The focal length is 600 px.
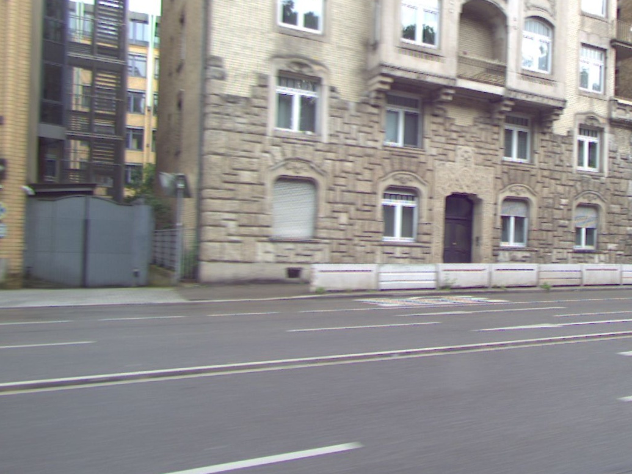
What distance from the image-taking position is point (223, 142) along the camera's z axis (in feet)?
63.6

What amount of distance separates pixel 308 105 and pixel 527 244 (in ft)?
34.1

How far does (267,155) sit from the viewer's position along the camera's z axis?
65.2 feet

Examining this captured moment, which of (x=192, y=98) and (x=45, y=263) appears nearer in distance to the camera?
(x=192, y=98)

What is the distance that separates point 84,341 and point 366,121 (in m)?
14.1

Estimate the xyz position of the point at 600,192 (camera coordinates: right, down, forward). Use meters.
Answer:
(12.60, -1.90, 25.13)

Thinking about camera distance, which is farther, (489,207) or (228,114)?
(489,207)

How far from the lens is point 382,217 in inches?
877

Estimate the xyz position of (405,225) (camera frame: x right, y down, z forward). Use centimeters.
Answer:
(338, -41, 2254)

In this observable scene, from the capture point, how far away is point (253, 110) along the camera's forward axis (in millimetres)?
19736

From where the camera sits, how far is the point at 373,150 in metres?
21.2

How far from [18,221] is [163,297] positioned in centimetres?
867

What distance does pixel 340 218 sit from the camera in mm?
20777

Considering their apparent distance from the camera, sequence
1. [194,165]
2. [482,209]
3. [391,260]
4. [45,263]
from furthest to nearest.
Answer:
[45,263] > [482,209] > [194,165] > [391,260]

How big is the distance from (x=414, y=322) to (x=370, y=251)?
1061cm

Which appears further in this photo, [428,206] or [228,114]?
[428,206]

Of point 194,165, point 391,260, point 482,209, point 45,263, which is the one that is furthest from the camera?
point 45,263

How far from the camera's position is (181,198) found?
2336cm

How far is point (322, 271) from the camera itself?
17.7m

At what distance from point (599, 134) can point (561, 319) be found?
57.8ft

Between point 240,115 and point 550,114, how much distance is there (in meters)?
12.4

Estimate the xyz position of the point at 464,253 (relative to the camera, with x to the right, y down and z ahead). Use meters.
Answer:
(5.94, 0.62, 23.35)

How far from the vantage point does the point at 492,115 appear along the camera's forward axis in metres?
22.8
